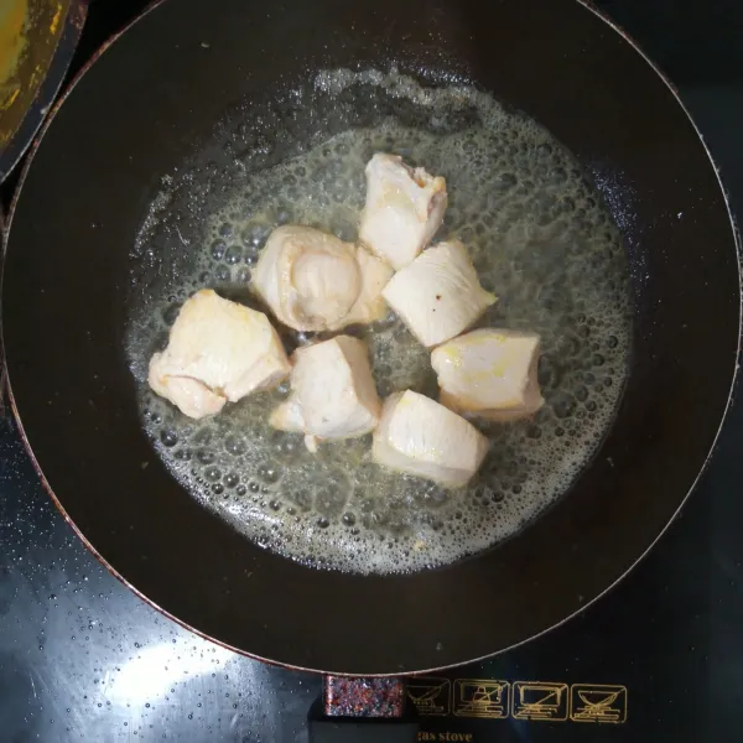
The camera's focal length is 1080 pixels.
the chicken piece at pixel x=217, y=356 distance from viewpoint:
39.5 cm
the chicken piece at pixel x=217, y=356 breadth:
5.0 cm
